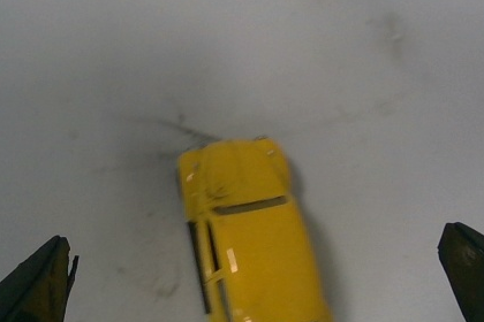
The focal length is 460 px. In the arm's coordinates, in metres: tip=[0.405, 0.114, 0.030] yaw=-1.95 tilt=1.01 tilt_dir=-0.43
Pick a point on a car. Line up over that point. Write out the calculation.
Car: pixel (270, 317)
Going straight down, the gripper lands at: (195, 304)
Error right in the picture ~ 0.024 m
Error up in the picture ~ -0.008 m
Picture right, in the arm's axes = (cos(yaw), sin(yaw)) = (cos(-1.95), sin(-1.95)) = (-0.370, -0.929)
Picture up, in the arm's axes = (-sin(yaw), cos(yaw)) = (0.929, -0.370)
Move = error right * picture right + error up * picture up = 0.024 * (-0.370, -0.929) + (-0.008) * (0.929, -0.370) = (-0.016, -0.019) m
Target = tip + move = (0.405, 0.114) + (-0.016, -0.019) = (0.389, 0.095) m
Distance to move = sqrt((-0.016)**2 + (-0.019)**2) = 0.025 m
Lined up before the move (within 0.02 m)? 0.025 >= 0.02, so no
